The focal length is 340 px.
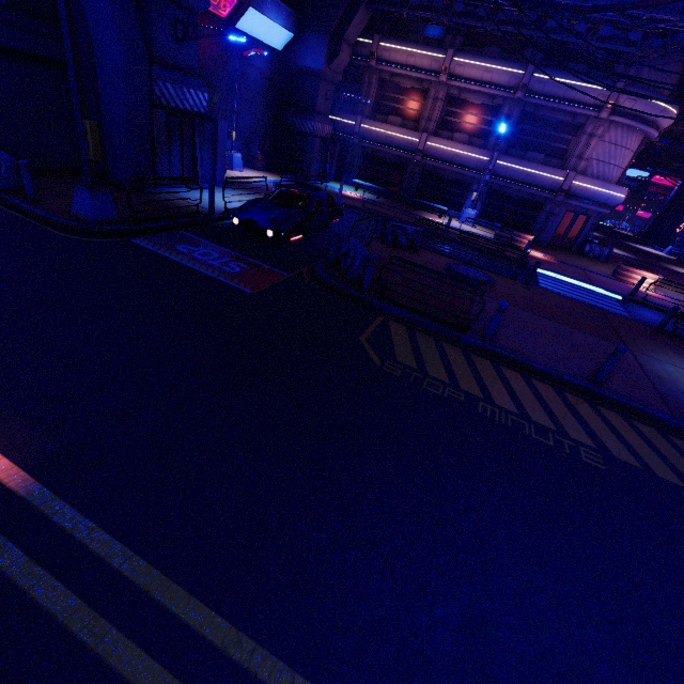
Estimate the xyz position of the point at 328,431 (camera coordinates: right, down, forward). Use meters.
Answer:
(-0.21, 1.39, 5.33)

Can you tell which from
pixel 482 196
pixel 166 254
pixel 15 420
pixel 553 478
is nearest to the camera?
pixel 15 420

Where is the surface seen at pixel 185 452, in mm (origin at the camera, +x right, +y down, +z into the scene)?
(-2037, 1439, 4449)

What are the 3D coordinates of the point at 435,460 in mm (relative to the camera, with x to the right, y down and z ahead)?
(1459, 1843, 5336)

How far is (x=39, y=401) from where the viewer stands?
459cm

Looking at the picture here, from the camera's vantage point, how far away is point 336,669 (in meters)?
3.01

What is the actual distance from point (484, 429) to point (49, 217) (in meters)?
11.9

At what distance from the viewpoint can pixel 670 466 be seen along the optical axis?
658cm

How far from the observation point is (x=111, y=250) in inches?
346

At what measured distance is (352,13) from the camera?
803 inches

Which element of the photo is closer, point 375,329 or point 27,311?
point 27,311

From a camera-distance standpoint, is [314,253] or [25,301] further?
[314,253]

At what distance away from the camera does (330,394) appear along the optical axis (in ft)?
19.9

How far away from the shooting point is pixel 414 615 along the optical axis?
350 centimetres

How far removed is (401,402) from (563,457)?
3.00m

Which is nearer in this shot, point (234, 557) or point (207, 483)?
point (234, 557)

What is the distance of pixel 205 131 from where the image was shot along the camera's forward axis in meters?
15.1

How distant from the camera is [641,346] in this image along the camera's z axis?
37.3ft

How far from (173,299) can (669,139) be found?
40.0 metres

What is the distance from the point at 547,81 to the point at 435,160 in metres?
7.35

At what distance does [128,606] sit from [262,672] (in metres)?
1.31

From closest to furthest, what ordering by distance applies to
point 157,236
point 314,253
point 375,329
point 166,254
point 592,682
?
1. point 592,682
2. point 375,329
3. point 166,254
4. point 157,236
5. point 314,253

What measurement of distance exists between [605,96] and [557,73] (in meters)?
3.01
